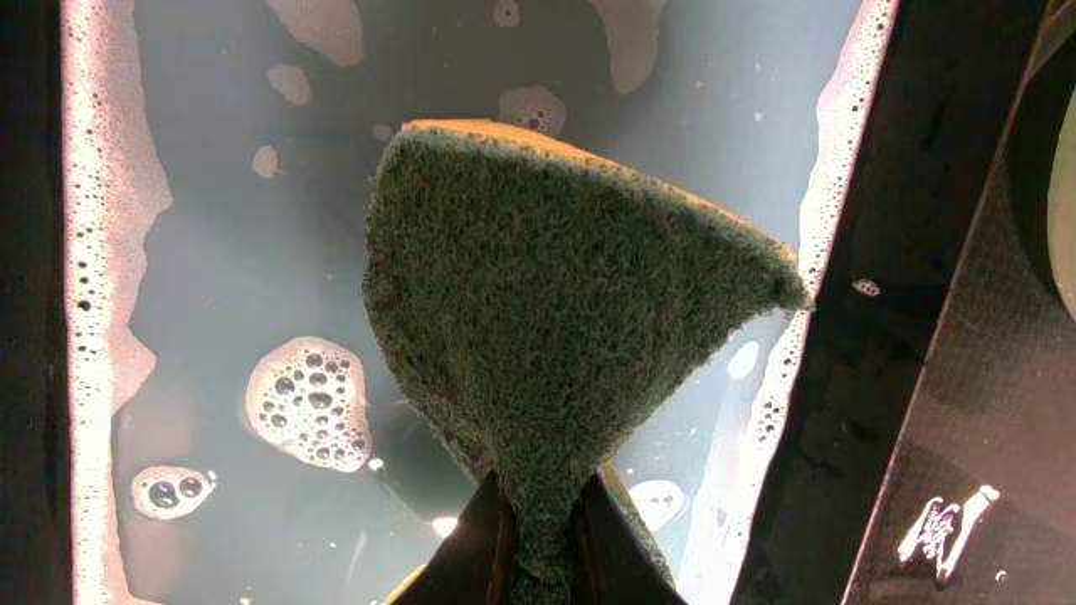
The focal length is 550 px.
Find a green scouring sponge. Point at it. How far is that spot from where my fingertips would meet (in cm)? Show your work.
Where the fingertips would meet: at (537, 497), depth: about 9.5 cm
Green scouring sponge: at (555, 320), depth: about 7.9 cm
Forward = object depth - fingertip depth = 7.9 - 9.5 = -1.6 cm
Right of the fingertips: about 0.3 cm
Down from the fingertips: about -3.1 cm
Straight-line distance = sqrt(forward^2 + right^2 + down^2) = sqrt((-1.6)^2 + 0.3^2 + (-3.1)^2) = 3.5 cm
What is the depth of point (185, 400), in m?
0.119
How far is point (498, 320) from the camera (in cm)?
8.0
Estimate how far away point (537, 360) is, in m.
0.080
